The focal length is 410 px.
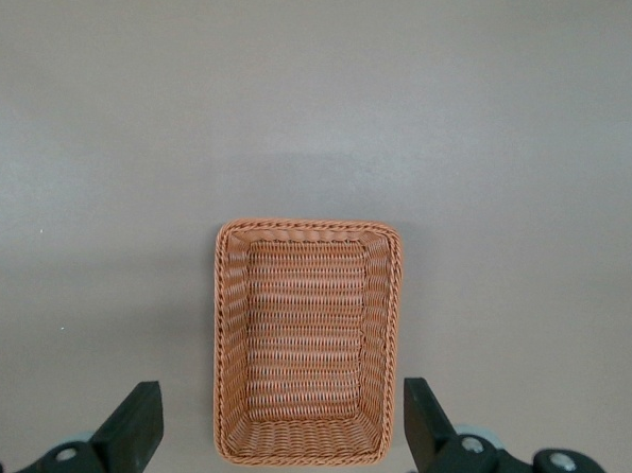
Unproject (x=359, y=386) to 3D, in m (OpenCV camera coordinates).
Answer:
(0.065, 0.225, 0.614)

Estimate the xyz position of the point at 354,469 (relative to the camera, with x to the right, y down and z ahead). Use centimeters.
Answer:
(5.9, 36.0, 63.1)

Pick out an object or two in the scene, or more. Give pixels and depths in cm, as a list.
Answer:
- basket (308, 343): 60.4 cm

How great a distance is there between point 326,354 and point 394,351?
108mm

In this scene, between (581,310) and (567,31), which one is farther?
(581,310)

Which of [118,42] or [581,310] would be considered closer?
[118,42]

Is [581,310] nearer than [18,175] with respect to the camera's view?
No

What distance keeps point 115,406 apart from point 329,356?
0.330 metres

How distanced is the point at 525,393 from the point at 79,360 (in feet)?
2.218

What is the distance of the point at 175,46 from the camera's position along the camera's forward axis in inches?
22.14

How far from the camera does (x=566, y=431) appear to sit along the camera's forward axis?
2.102 ft

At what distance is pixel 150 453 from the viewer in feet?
0.441

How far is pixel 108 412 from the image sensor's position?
606 mm

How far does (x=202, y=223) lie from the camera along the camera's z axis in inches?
23.13

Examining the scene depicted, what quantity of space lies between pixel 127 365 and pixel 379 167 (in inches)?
18.53

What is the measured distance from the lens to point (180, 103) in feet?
1.870

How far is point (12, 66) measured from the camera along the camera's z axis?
0.555 m

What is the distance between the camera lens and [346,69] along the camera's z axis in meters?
0.576
